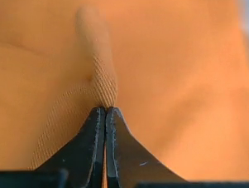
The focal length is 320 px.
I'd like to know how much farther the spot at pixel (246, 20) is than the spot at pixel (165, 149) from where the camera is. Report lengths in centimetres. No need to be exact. ~4 centimeters
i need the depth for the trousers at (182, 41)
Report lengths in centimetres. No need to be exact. ~27 centimeters
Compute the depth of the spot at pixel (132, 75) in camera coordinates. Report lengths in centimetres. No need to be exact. ~25 centimeters
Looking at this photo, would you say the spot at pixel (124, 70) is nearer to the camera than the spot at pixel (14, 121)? No
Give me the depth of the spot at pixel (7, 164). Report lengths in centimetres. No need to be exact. ~21 centimeters
